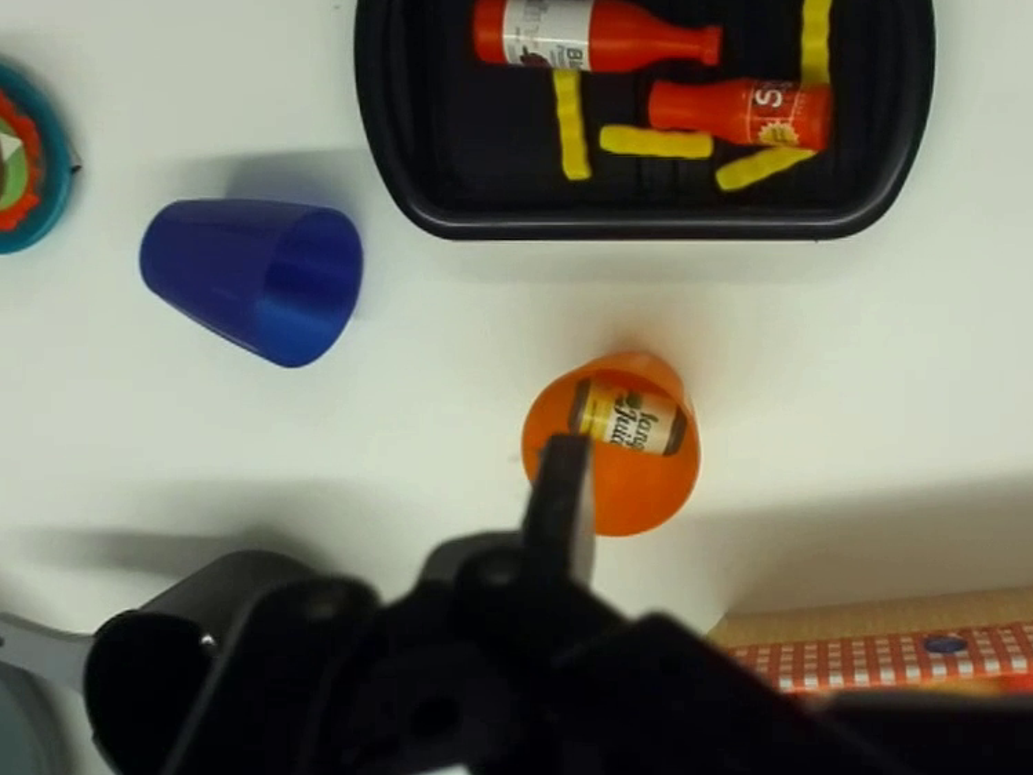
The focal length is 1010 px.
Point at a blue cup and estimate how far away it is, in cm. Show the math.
Location: (255, 275)
Endpoints: (218, 334), (285, 201)
Size in pixels = sqrt((285 - 218)**2 + (334 - 201)**2) = 149 px
Actual size ~ 6.8 cm
Depth = focal length * actual size / size in pixels = 1010 * 6.8 / 149 = 46.1 cm
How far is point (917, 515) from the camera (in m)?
0.510
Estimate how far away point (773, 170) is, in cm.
46.2
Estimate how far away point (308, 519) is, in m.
0.553
